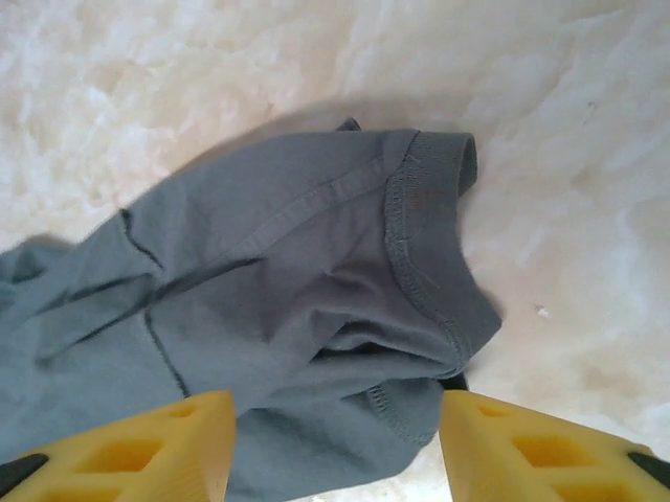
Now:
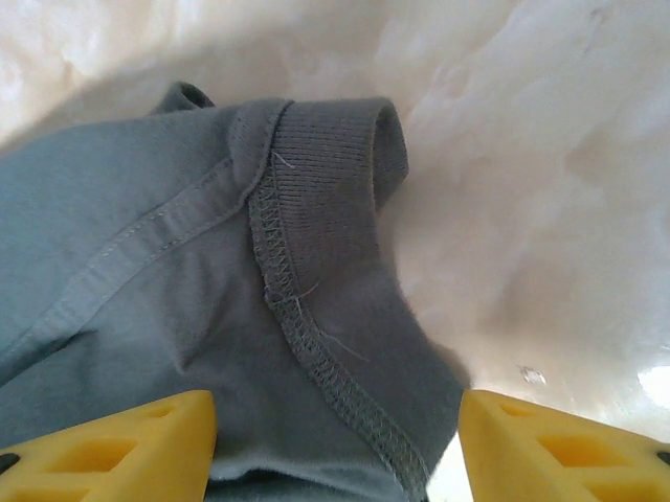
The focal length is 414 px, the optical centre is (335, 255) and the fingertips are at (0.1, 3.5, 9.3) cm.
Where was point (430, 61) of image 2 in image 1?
[496, 120]
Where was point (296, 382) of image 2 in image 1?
[395, 291]
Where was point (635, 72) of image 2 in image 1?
[612, 137]
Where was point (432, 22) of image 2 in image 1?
[499, 100]
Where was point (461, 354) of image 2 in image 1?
[497, 294]
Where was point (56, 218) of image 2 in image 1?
[264, 185]
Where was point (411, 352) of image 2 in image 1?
[467, 286]
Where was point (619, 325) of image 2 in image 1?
[597, 283]
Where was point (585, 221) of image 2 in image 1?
[581, 216]
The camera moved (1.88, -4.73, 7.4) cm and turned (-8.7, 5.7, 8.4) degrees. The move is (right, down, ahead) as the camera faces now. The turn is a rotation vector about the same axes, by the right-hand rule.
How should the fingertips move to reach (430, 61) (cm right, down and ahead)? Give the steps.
Match in image 1: (496, 120)
Lens distortion: small, but the parallax is too slight for a reliable depth
Depth by eye ≈ 10.5 cm
Right of the camera = (x − centre x) × depth ÷ focal length = (430 − 335) × 10.5 ÷ 414 = 2.4 cm
Down from the camera = (y − centre y) × depth ÷ focal length = (61 − 255) × 10.5 ÷ 414 = -4.9 cm
Offset = (right, down, depth) − fingertips = (2.4, -4.9, 10.5) − (0.1, 3.5, 9.3) = (2.3, -8.4, 1.2) cm
Between the fingers? no
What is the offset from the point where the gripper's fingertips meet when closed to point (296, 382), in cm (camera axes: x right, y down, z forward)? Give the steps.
Match in image 1: (395, 291)
Lens distortion: small
With the camera's turn undone = (395, 291) rotated by (8.7, -5.7, -8.4) degrees = (353, 222)
Shift in y = 222 − 382 = -160 px
Pixels from centre = 222 − 255 = -33 px
Depth = (focal length × move down − pixels from centre × move ahead) ÷ shift = (414 × (-4.73) − (-33) × 7.4) ÷ (-160) = (-1958.22 − (-244.2)) ÷ (-160) = -1714.02 ÷ (-160) = 10.7 cm
Right of the camera = (x − centre x) × depth ÷ focal length = (296 − 335) × 10.7 ÷ 414 = -1.0 cm
Down from the camera = (y − centre y) × depth ÷ focal length = (382 − 255) × 10.7 ÷ 414 = 3.3 cm
Offset = (right, down, depth) − fingertips = (-1.0, 3.3, 10.7) − (0.1, 3.5, 9.3) = (-1.1, -0.2, 1.4) cm
Between the fingers? maybe
